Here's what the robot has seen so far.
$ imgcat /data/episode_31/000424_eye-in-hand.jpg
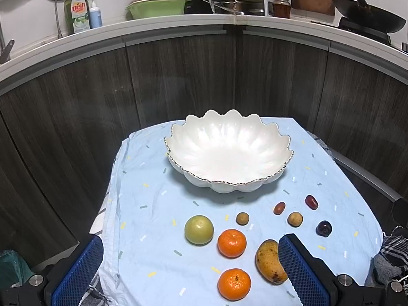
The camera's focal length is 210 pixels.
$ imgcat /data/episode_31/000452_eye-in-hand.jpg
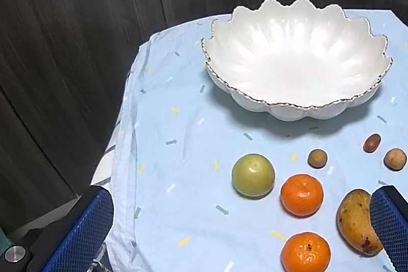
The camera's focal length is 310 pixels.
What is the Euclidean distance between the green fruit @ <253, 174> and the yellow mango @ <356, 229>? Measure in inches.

approx. 4.8 inches

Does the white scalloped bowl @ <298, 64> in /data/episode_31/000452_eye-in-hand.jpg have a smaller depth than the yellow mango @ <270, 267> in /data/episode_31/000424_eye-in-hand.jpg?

no

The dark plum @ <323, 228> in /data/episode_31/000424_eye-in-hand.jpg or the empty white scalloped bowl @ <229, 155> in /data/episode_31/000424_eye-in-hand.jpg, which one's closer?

the dark plum

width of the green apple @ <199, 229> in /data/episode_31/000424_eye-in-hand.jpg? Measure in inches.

approx. 1.8 inches

